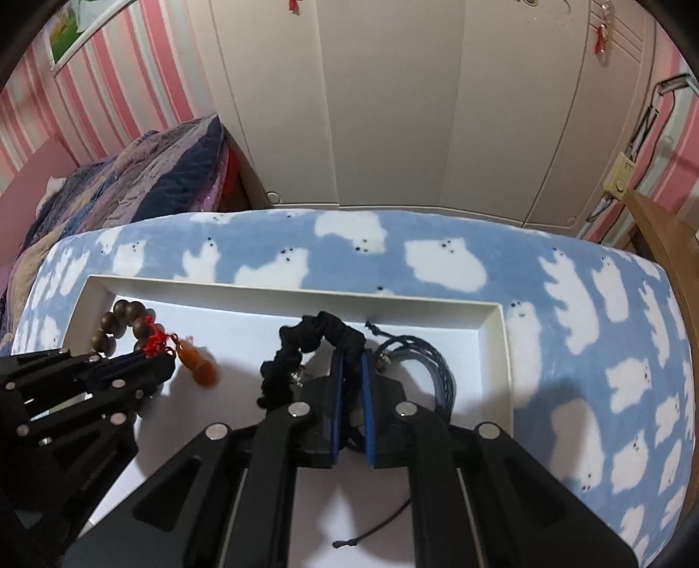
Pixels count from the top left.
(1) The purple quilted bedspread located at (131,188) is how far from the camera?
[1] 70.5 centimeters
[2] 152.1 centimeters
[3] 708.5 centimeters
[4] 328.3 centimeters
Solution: [1]
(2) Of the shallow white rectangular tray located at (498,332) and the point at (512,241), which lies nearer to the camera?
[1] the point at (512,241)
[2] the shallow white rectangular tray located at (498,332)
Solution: [2]
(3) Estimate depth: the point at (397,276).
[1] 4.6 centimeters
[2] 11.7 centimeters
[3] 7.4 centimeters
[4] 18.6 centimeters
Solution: [4]
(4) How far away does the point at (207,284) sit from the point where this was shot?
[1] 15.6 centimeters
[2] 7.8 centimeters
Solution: [1]
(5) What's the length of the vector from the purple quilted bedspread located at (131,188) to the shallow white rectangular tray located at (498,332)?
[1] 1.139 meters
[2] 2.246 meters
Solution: [1]
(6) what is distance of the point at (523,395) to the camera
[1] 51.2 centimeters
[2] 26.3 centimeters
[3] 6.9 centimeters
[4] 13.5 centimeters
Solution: [4]
